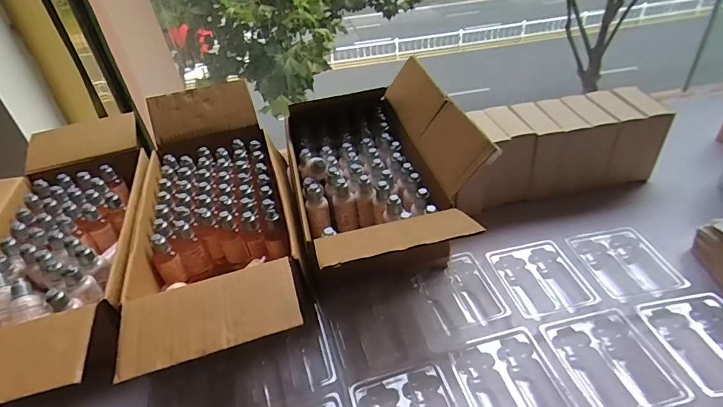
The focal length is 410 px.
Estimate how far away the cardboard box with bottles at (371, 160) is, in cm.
53.6
